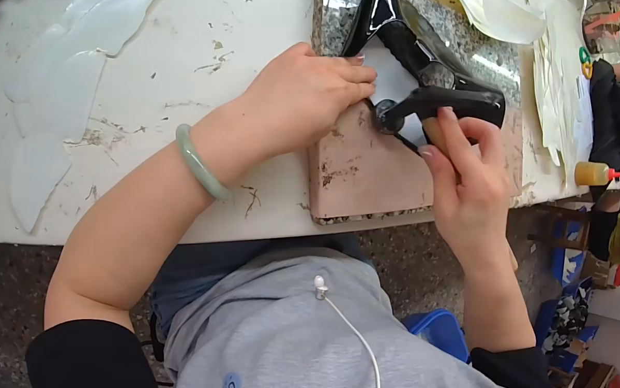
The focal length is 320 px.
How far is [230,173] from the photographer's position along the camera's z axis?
0.734 ft

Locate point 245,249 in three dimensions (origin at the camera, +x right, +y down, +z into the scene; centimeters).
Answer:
(-8.3, 7.2, 40.3)

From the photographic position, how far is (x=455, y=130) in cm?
24.4

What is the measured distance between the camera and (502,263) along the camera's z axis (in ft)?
0.827

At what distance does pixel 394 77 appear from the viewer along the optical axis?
31.9 cm

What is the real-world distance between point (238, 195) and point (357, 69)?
0.163 metres

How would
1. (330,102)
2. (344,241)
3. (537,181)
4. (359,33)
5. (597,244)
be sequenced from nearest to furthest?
(330,102)
(359,33)
(344,241)
(537,181)
(597,244)

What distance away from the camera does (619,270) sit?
6.556 ft

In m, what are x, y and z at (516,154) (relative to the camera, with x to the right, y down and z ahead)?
(0.337, -0.062, 0.445)

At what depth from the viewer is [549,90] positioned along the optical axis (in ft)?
1.654

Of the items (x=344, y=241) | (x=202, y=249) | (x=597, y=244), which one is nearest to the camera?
(x=202, y=249)

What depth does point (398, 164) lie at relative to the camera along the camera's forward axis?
34.8 centimetres

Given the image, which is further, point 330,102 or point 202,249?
point 202,249

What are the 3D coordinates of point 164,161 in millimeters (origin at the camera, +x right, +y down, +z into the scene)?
(-105, -21, 212)

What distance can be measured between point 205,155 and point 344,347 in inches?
6.92

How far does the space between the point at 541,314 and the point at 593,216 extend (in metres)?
1.146

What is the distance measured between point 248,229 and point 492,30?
416 millimetres

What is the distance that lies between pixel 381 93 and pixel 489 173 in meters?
0.144

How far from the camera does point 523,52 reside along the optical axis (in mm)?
488

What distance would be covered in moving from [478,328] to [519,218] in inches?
73.38

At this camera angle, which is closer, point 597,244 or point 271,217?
point 271,217

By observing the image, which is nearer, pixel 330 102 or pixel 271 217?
pixel 330 102

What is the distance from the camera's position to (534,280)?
76.48 inches
